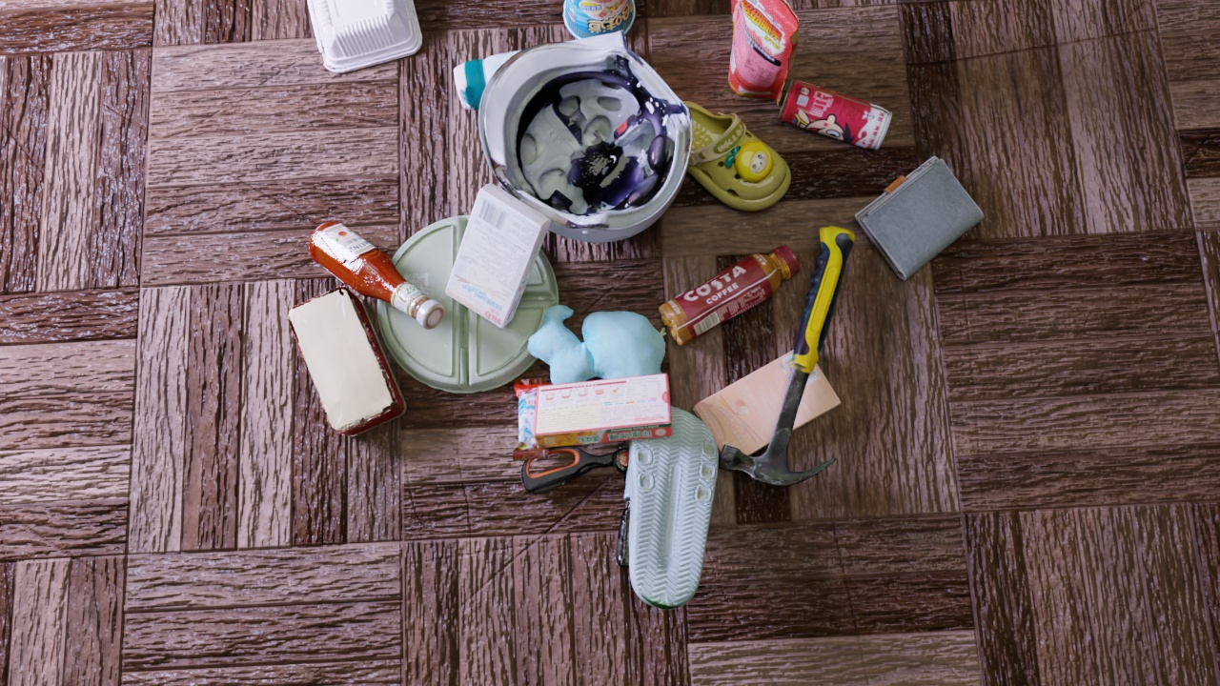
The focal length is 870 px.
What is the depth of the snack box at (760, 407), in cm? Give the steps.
Edges: (713, 435), (822, 372)
True span ≈ 15.2 cm
Apparent span = √((822 − 713)² + (435 − 372)²) = 126 px
Depth = focal length × true span ÷ apparent span = 870 × 15.2 ÷ 126 = 105.0 cm
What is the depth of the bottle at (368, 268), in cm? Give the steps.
Edges: (313, 231), (441, 322)
True span ≈ 18.8 cm
Apparent span = √((441 − 313)² + (322 − 231)²) = 157 px
Depth = focal length × true span ÷ apparent span = 870 × 18.8 ÷ 157 = 104.2 cm
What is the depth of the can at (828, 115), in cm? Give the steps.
Edges: (783, 99), (886, 132)
True span ≈ 13.7 cm
Apparent span = √((886 − 783)² + (132 − 99)²) = 108 px
Depth = focal length × true span ÷ apparent span = 870 × 13.7 ÷ 108 = 110.4 cm
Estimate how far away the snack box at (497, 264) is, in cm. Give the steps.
Edges: (518, 199), (473, 311)
True span ≈ 14.0 cm
Apparent span = √((518 − 473)² + (311 − 199)²) = 121 px
Depth = focal length × true span ÷ apparent span = 870 × 14.0 ÷ 121 = 100.7 cm
